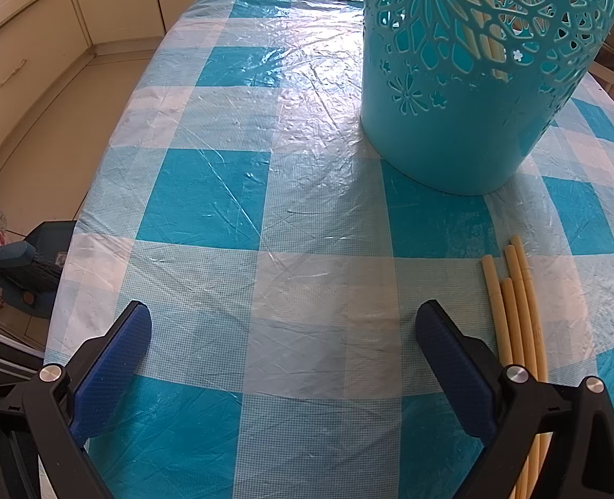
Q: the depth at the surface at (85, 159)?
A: 70.9 cm
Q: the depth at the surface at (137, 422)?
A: 9.3 cm
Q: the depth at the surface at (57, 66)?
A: 77.8 cm
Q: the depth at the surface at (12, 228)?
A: 60.0 cm
